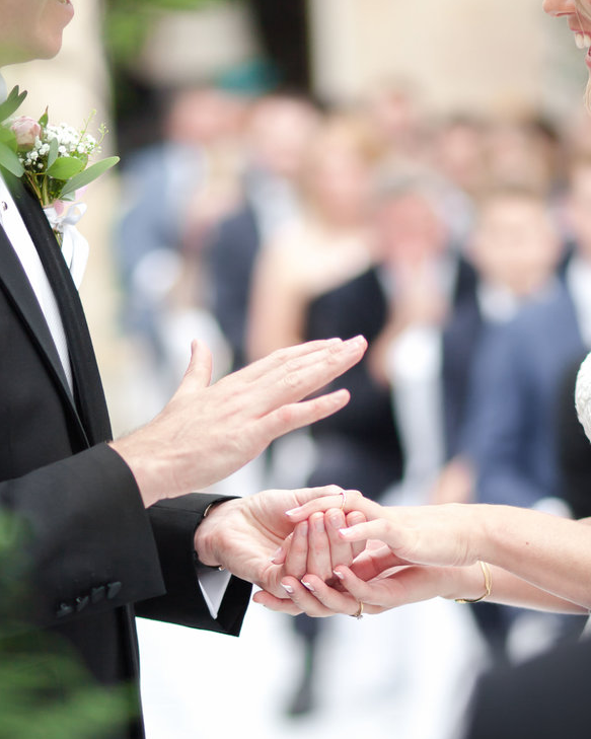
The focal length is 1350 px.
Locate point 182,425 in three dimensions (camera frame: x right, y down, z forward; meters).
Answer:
(-0.13, 0.07, 1.60)

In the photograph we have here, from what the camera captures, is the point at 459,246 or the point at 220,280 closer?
the point at 459,246

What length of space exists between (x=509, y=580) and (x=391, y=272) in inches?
139

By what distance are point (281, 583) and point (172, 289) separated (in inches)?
235

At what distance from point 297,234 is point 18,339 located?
440 cm

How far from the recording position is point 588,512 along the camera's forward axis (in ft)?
11.5

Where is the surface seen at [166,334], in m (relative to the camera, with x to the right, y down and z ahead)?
(-0.73, -0.20, 7.68)

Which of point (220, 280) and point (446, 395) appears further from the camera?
point (220, 280)

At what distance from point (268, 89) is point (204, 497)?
9.11 metres

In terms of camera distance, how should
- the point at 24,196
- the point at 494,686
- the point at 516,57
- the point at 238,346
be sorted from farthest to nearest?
the point at 516,57 > the point at 238,346 > the point at 24,196 > the point at 494,686

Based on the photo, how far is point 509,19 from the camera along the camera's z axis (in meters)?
11.9

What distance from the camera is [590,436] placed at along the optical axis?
87.2 inches

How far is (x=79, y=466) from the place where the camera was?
1501 millimetres

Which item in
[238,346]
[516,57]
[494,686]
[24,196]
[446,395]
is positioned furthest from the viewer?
[516,57]

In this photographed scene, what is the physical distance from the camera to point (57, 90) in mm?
2327

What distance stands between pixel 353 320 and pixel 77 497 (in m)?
4.00

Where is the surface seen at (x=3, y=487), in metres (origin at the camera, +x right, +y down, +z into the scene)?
(-0.32, 0.13, 1.47)

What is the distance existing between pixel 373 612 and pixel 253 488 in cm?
496

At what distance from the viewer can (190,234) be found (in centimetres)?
809

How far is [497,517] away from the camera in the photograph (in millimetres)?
1945

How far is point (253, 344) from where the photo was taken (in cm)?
575

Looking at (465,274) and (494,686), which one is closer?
(494,686)

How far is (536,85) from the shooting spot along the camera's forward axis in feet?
39.4
